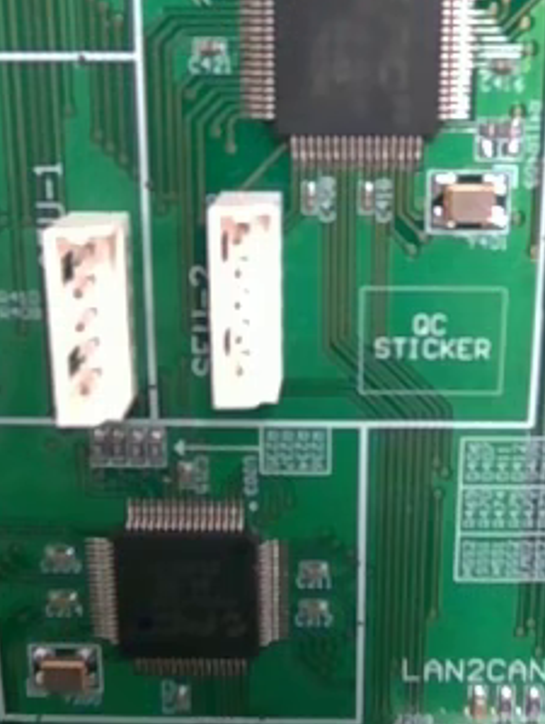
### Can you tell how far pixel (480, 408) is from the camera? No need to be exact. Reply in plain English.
About 21 centimeters from the camera.

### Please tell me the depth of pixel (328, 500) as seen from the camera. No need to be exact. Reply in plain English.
About 22 centimeters from the camera.

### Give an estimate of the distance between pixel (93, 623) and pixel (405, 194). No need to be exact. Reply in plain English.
They're about 13 centimeters apart.

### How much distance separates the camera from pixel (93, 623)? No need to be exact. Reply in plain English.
24 centimeters from the camera.

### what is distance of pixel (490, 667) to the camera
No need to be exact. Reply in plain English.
Its depth is about 24 centimeters.

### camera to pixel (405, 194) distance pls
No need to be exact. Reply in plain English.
20 centimeters, roughly.

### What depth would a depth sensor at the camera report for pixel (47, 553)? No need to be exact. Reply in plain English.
Pixel (47, 553) sits about 23 centimeters away.

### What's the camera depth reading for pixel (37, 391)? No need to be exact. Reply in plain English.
Pixel (37, 391) sits about 22 centimeters away.

